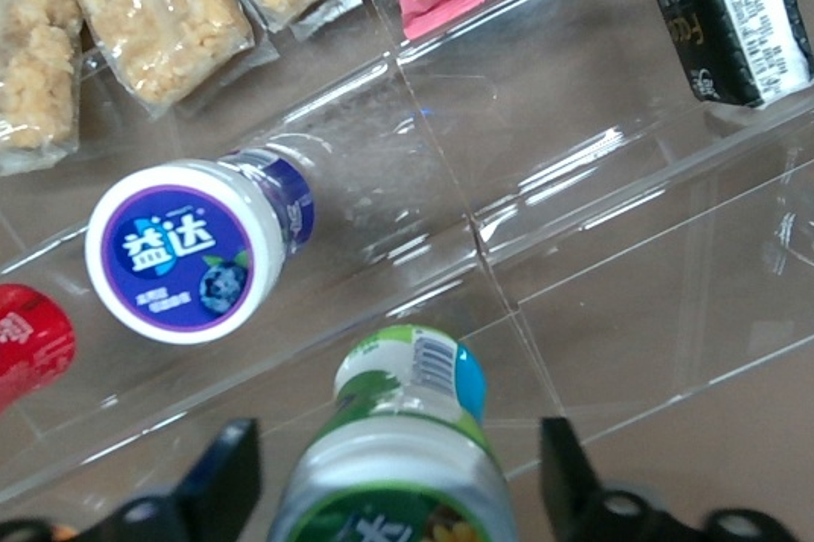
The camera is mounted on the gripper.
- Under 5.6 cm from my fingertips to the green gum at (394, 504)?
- Yes.
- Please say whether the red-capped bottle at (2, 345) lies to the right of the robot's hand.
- No.
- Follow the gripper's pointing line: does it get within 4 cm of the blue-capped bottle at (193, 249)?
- No.
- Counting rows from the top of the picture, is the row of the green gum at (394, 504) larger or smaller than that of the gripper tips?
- Larger.
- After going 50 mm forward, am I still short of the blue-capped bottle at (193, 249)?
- No.
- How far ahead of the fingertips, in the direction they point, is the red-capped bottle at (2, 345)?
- Roughly 0.07 m.
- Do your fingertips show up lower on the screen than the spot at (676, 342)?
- Yes.
